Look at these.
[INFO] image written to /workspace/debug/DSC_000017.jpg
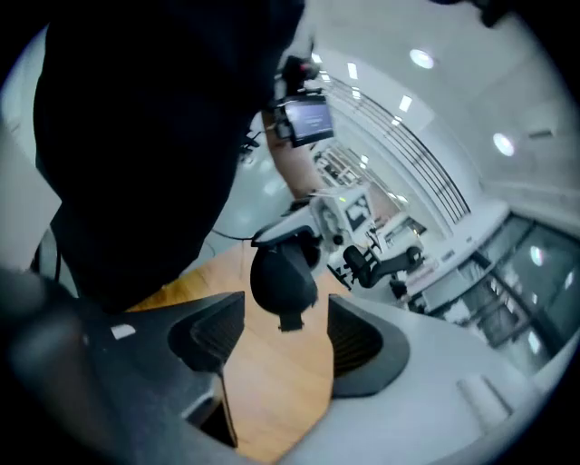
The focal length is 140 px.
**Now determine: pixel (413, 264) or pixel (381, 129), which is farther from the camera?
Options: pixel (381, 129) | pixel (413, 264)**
pixel (381, 129)

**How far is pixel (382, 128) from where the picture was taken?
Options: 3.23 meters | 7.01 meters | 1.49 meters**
3.23 meters

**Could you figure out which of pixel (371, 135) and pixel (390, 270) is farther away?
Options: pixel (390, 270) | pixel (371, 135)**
pixel (371, 135)

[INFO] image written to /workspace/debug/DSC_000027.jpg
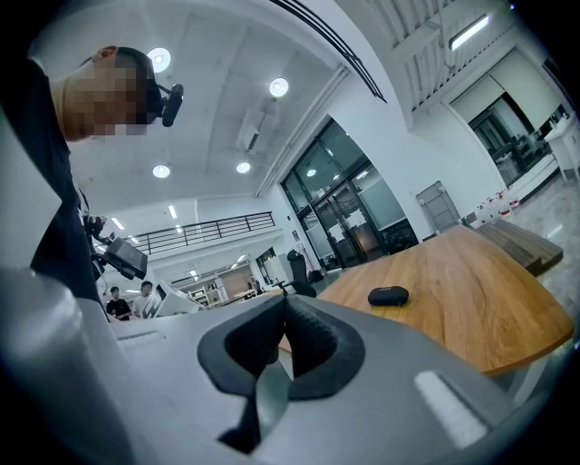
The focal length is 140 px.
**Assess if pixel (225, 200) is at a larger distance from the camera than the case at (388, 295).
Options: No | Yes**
Yes

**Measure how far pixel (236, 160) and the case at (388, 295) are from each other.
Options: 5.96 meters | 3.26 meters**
5.96 meters

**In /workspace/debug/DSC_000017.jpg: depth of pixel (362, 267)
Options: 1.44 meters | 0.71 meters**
1.44 meters

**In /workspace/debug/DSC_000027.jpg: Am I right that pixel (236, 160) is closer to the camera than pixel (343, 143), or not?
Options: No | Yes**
No

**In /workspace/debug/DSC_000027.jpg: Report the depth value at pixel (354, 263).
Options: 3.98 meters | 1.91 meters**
3.98 meters

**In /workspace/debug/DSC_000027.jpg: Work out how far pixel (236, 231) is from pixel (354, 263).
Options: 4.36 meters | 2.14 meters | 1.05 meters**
4.36 meters

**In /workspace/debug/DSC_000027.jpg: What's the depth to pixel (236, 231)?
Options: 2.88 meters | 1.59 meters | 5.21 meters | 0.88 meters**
5.21 meters

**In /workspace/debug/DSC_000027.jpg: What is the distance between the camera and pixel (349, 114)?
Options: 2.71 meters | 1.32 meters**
2.71 meters

